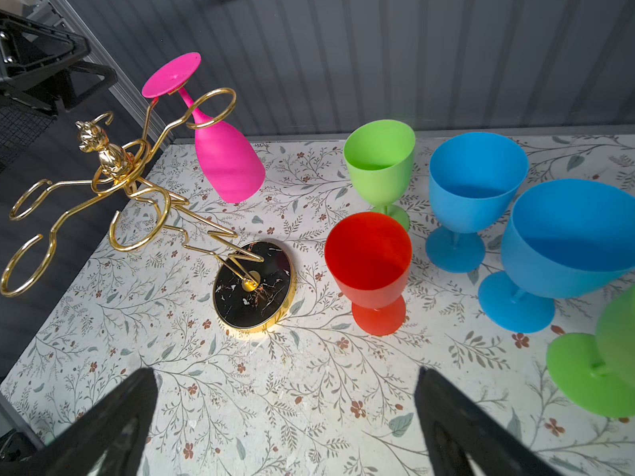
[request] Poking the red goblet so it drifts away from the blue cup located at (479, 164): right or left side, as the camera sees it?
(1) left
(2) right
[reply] 2
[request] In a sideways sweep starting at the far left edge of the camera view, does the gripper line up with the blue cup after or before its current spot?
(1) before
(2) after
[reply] 2
